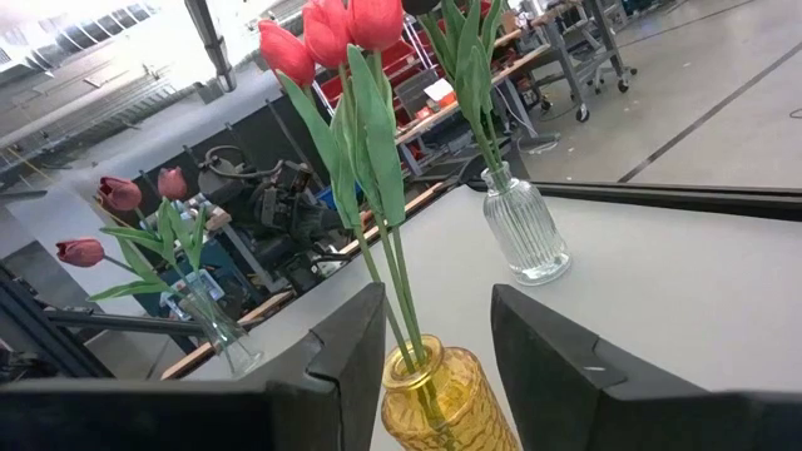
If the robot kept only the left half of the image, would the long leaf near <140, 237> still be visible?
yes
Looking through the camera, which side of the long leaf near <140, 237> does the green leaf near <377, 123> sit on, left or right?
right
